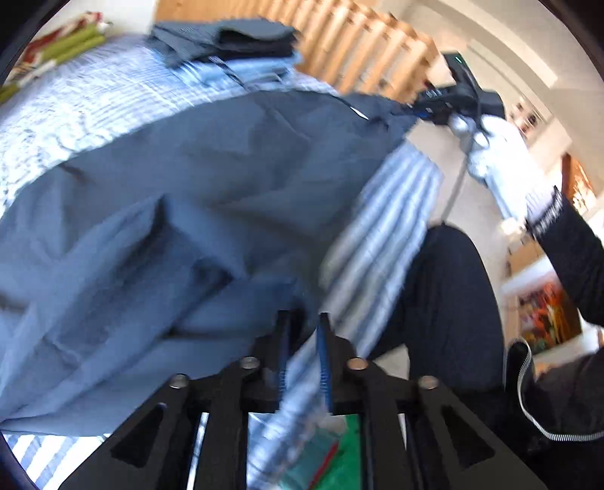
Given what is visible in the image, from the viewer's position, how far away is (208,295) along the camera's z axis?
133 millimetres

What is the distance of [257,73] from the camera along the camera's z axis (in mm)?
343

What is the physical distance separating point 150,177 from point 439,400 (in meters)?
0.263

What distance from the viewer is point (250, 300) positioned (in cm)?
13.7

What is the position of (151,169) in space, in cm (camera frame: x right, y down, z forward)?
(-15.5, -9.0, 19.1)

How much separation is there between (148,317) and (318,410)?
4.61 inches

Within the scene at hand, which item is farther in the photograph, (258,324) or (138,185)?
(138,185)

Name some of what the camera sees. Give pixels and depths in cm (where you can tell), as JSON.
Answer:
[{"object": "pants", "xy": [181, 211], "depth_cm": 12.2}, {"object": "slatted wooden rail", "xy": [362, 42]}, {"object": "bed", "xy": [76, 109]}]

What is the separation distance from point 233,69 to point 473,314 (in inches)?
19.92

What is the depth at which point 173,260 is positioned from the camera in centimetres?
12.7

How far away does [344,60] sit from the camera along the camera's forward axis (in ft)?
1.487

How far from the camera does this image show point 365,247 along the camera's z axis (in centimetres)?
21.5

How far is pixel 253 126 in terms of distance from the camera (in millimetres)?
246

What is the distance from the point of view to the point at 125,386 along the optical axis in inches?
3.77

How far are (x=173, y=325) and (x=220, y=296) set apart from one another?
0.035 meters

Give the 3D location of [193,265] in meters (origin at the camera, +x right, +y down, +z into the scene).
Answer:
(-0.066, 0.005, 0.130)

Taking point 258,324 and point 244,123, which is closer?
point 258,324

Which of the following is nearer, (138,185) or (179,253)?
(179,253)
